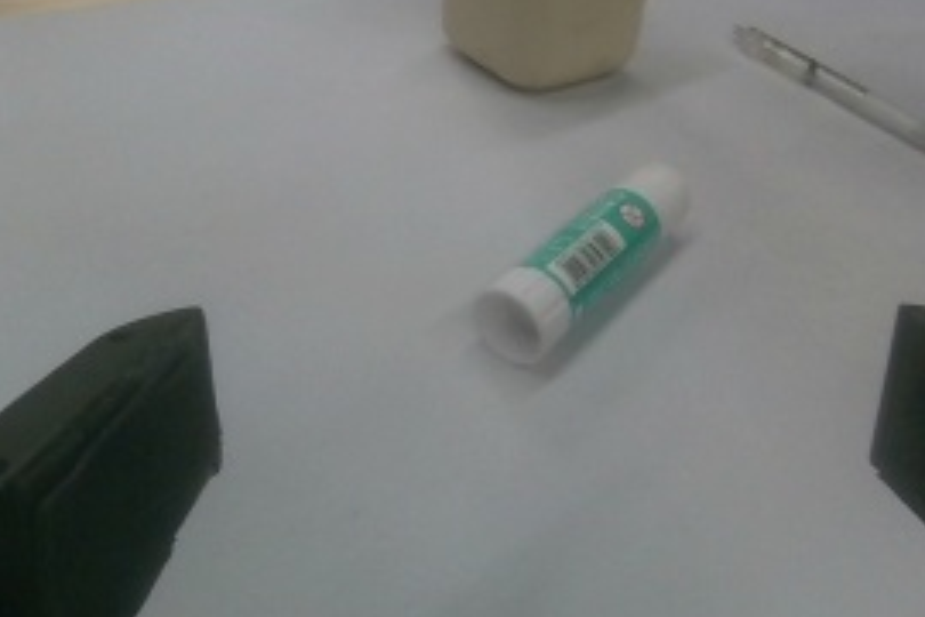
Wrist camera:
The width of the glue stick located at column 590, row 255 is 2.3 cm.
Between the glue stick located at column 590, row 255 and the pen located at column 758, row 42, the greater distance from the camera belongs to the pen.
